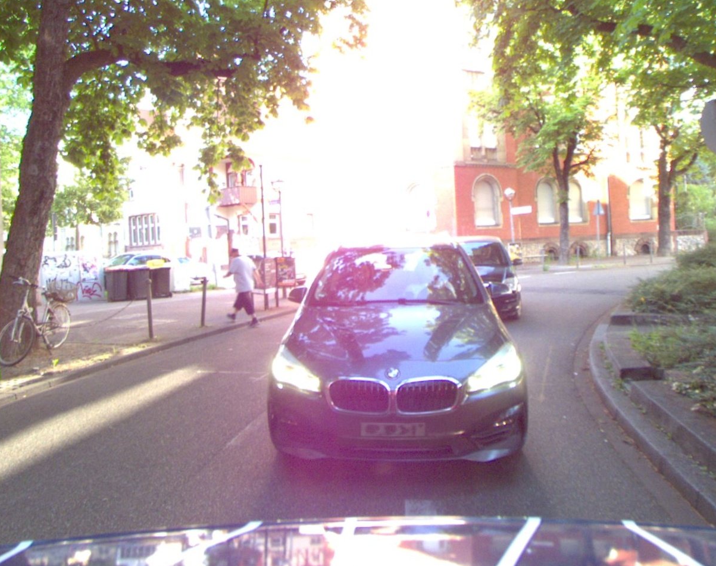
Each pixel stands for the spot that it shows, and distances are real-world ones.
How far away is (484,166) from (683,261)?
14.9 metres

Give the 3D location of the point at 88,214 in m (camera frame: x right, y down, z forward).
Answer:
(-14.16, -3.62, 28.29)

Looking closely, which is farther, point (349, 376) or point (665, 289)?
point (665, 289)

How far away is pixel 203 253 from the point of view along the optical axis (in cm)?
4294

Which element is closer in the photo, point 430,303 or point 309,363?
point 309,363

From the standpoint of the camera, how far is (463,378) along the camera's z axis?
3.44 metres

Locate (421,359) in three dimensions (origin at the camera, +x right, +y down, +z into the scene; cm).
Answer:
(43, 50, 365)

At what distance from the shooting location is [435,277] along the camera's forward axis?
526cm

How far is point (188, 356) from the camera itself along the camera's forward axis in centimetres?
870

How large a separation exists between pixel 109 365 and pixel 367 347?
5.58 meters

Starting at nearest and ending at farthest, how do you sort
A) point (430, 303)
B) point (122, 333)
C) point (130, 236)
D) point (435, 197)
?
point (430, 303), point (122, 333), point (435, 197), point (130, 236)

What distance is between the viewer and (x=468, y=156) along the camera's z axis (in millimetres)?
26753

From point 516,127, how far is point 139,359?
69.2 ft

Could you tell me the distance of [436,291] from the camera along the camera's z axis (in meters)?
5.22

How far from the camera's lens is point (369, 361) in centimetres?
360

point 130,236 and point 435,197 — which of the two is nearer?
point 435,197

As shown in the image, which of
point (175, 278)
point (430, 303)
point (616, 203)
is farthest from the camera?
point (616, 203)

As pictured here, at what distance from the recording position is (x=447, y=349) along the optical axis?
3776 mm

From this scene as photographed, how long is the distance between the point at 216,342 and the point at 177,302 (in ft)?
24.5

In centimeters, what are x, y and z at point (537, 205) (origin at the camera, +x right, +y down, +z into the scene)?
(987, -429, 2947)

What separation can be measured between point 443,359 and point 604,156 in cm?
2640

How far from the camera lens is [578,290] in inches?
626

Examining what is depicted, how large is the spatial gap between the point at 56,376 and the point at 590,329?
840 centimetres
